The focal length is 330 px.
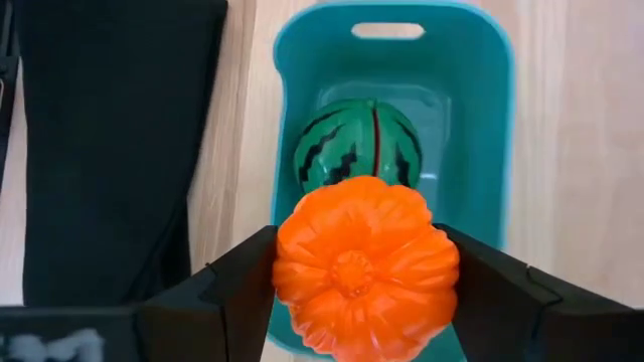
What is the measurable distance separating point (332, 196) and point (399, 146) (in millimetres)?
63

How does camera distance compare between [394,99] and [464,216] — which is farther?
[394,99]

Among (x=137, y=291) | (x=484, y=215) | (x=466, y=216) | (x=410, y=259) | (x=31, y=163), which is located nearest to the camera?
(x=410, y=259)

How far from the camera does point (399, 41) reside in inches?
6.31

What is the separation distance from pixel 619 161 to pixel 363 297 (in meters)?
0.179

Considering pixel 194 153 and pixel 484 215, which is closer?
pixel 484 215

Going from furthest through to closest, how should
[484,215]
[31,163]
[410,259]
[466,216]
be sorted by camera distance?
[31,163]
[466,216]
[484,215]
[410,259]

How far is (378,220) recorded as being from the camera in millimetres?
79

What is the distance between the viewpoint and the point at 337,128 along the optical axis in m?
0.138

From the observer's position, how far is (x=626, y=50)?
0.173m

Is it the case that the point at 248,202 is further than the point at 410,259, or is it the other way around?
the point at 248,202

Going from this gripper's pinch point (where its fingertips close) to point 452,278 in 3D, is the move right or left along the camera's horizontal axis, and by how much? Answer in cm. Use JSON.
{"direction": "right", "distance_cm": 2.1}

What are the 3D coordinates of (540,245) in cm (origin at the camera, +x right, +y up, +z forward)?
(11.7, -3.5, 17.5)

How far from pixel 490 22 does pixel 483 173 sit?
0.207 ft

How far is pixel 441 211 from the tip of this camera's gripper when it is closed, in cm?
9.1

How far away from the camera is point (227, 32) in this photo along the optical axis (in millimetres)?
209

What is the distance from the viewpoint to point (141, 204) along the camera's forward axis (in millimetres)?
190

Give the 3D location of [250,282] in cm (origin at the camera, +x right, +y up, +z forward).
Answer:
(-1.6, -2.2, 7.2)

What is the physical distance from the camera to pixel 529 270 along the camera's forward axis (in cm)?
7.1

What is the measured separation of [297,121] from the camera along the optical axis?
0.167m

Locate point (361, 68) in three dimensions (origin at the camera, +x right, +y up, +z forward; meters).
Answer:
(0.022, 0.064, 0.184)

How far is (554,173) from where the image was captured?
0.175 metres

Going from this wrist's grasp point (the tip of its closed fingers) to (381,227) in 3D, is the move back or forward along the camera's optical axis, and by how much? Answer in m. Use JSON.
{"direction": "back", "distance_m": 0.031}

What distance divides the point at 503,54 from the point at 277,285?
12.2 cm

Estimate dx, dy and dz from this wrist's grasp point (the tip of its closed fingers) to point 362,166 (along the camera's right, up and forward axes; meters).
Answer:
(0.005, 0.025, 0.023)

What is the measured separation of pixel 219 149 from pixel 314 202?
13.9cm

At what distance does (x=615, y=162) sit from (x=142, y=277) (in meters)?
0.267
